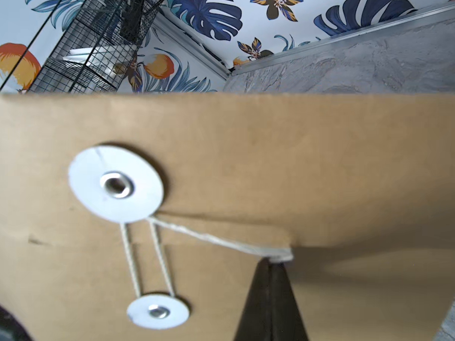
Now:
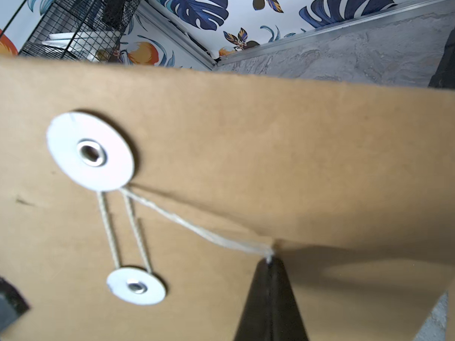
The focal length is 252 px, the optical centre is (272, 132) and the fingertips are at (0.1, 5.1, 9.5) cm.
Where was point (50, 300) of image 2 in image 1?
[60, 338]
